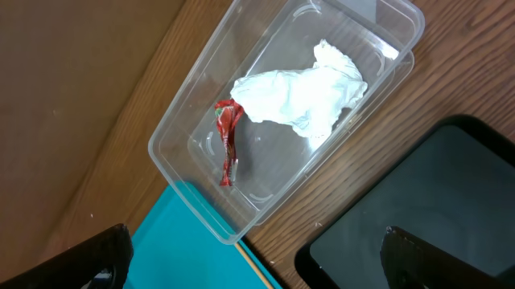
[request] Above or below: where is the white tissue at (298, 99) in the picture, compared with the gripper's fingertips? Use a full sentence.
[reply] The white tissue at (298, 99) appears above the gripper's fingertips in the picture.
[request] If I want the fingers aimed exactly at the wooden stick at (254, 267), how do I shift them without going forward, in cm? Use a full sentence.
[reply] Pointing the fingers straight at the wooden stick at (254, 267) calls for a shift of 0.2 centimetres left and 27.9 centimetres down.
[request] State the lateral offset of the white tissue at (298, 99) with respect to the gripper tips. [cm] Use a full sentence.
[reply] Measured left/right from the fingertips, the white tissue at (298, 99) sits 5.4 centimetres right.
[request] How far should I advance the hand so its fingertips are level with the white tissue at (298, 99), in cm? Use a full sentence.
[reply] Along the gripper's pointing direction, the white tissue at (298, 99) lies ahead of the fingertips by 26.1 centimetres.
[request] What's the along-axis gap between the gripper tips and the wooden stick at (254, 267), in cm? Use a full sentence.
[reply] Looking down the gripper's axis, the fingertips are behind the wooden stick at (254, 267) by 22.1 centimetres.
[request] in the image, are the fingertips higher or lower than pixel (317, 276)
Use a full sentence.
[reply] The fingertips are higher in the image.
